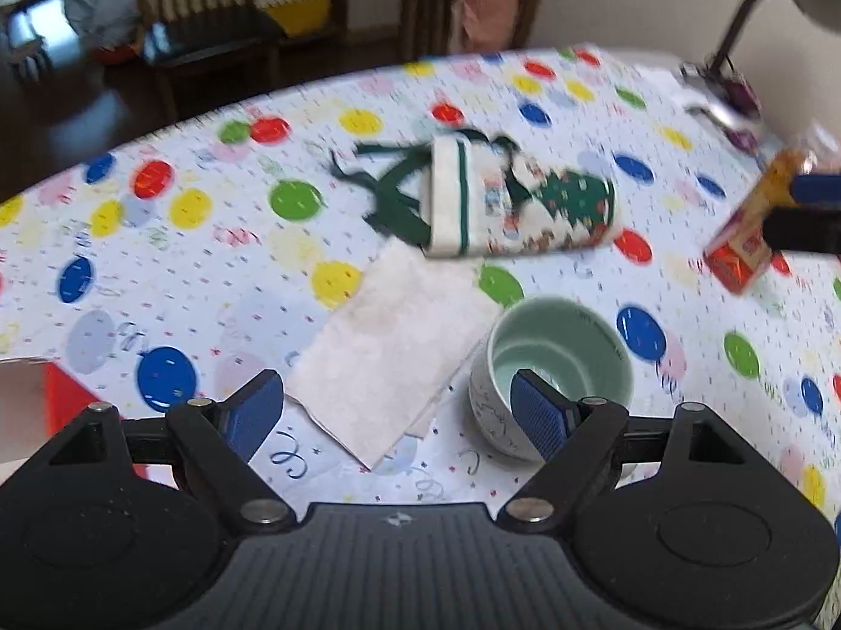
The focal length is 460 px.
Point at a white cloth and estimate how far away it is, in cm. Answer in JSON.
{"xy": [395, 350], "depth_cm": 29.3}
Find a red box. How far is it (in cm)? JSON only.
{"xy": [62, 392], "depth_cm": 15.9}
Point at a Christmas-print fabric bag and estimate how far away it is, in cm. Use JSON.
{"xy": [516, 204], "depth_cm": 33.4}
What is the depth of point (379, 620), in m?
0.036
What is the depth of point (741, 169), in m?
0.493
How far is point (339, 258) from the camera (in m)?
0.337
